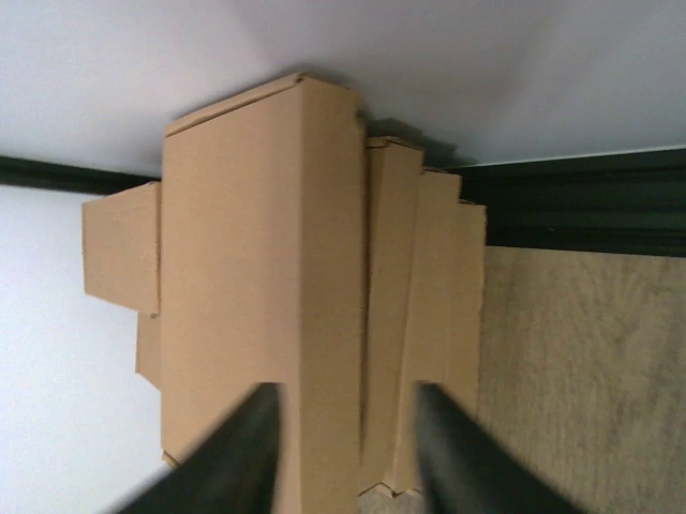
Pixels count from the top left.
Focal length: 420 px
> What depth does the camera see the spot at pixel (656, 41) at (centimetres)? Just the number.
12.6
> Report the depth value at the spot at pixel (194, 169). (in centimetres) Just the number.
22.8
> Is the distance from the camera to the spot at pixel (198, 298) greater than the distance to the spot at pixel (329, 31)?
Yes.
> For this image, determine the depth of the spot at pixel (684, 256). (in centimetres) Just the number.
20.7
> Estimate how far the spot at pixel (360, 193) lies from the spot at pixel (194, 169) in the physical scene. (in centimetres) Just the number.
10.0
